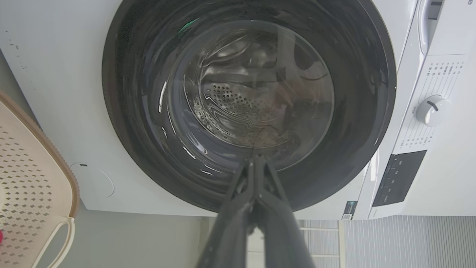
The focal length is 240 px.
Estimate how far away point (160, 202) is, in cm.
60.3
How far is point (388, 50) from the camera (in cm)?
36.2
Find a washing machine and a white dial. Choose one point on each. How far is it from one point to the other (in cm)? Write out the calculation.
Washing machine: at (186, 75), depth ~ 46.7 cm
White dial: at (433, 109), depth ~ 43.7 cm
Gap in the image plane ~ 46.9 cm
Depth gap = 46.7 - 43.7 = 3.0 cm
Distance = sqrt(gap in the image plane**2 + depth gap**2) = sqrt(46.9**2 + 3.0**2) = 47.0 cm
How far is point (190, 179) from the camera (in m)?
0.510
